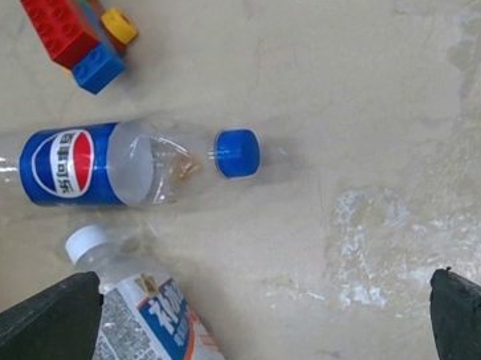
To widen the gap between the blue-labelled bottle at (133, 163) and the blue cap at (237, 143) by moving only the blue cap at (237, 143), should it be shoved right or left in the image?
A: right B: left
A
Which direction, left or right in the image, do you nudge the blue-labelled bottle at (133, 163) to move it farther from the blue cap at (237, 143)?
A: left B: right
A
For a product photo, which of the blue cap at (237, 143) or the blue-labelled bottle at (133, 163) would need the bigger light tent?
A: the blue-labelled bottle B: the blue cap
A
